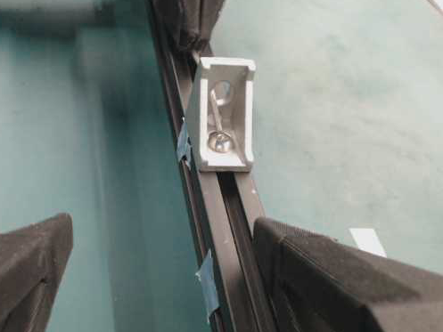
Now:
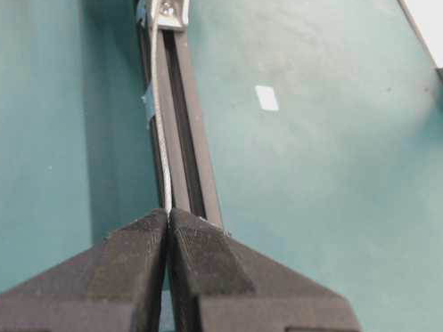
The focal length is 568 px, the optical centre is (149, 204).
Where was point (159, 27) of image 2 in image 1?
[212, 169]
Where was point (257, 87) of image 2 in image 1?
[352, 230]
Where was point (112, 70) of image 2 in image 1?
[149, 227]
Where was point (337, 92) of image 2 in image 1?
out of view
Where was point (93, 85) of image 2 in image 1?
[122, 253]
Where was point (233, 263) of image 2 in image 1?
on the gripper
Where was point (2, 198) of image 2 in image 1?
out of view
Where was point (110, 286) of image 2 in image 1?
moved
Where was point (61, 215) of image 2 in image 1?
out of view
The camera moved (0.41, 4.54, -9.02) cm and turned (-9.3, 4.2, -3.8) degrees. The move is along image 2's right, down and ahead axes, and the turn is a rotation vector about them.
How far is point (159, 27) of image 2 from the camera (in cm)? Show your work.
Match in image 1: (212, 169)
Lens distortion: small
Corrected for the turn = (212, 169) rotated by (9.3, -4.2, 3.8) degrees = (176, 78)
Disparity in y = 78 - 27 = 51 px
Pixels from centre = 78 - 204 = -126 px
Depth = (focal length * move down - pixels from centre * move ahead) / disparity = (568 * 4.54 - (-126) * (-9.02)) / 51 = (2578.72 - 1136.52) / 51 = 1442.2 / 51 = 28.3 cm
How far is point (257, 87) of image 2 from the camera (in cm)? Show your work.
Match in image 1: (352, 230)
Lens distortion: small
Corrected for the turn = (352, 230) rotated by (9.3, -4.2, 3.8) degrees = (308, 150)
Disparity in y = 150 - 87 = 63 px
Pixels from centre = 150 - 204 = -54 px
Depth = (focal length * move down - pixels from centre * move ahead) / disparity = (568 * 4.54 - (-54) * (-9.02)) / 63 = (2578.72 - 487.08) / 63 = 2091.64 / 63 = 33.2 cm
